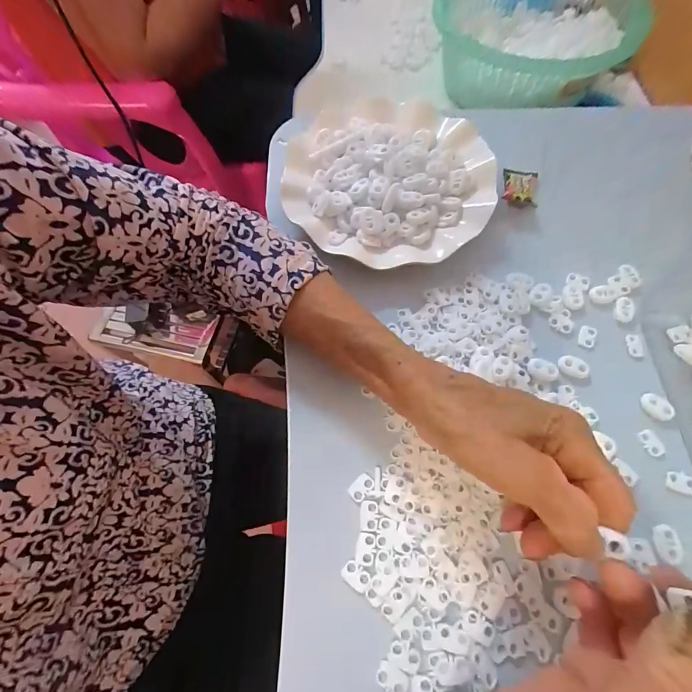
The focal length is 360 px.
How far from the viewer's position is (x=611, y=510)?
0.173 metres

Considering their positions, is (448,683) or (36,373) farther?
(36,373)

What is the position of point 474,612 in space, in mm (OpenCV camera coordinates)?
(77, 160, 214)

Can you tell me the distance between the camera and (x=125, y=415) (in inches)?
12.04

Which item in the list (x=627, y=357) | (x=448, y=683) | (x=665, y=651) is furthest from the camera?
(x=627, y=357)

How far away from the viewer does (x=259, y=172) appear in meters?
0.738

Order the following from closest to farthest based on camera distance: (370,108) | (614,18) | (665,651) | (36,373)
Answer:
(665,651)
(36,373)
(370,108)
(614,18)

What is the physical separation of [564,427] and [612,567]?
0.200 ft

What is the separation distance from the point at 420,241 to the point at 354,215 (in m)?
0.060

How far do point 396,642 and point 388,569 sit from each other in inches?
1.49

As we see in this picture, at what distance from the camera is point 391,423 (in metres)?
0.258

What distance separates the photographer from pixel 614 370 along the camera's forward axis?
0.274 metres

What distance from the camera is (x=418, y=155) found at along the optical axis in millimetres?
316

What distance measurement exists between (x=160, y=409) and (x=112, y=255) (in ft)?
0.643

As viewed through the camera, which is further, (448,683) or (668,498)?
(668,498)

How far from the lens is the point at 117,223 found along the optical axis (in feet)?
0.687

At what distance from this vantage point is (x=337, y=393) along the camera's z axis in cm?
26.4

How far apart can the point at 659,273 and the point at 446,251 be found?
0.661 ft

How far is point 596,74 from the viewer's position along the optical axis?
15.64 inches

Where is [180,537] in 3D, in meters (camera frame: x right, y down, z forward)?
(-0.150, 0.174, 0.322)

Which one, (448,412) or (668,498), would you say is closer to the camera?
(448,412)

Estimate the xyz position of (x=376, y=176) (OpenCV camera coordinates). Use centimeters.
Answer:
(2.7, -14.9, 31.3)

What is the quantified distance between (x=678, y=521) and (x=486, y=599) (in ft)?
0.468
